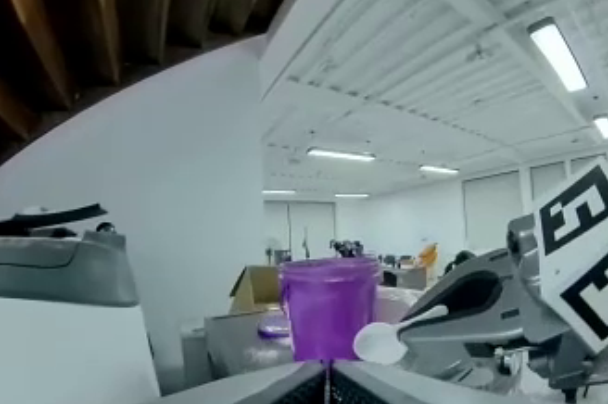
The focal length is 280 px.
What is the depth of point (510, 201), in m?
4.750
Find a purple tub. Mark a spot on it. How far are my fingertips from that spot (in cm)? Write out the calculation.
Where the fingertips would meet: at (341, 351), depth ≈ 11.0 cm
Purple tub: at (329, 306), depth ≈ 37.4 cm
Forward = object depth - fingertip depth = 37.4 - 11.0 = 26.4 cm
Right of the fingertips ≈ 0.2 cm
Down from the fingertips ≈ 6.1 cm
Total distance = √(forward² + right² + down²) = √(26.4² + 0.2² + 6.1²) = 27.1 cm
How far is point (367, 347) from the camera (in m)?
0.235
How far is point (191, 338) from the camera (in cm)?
106.8
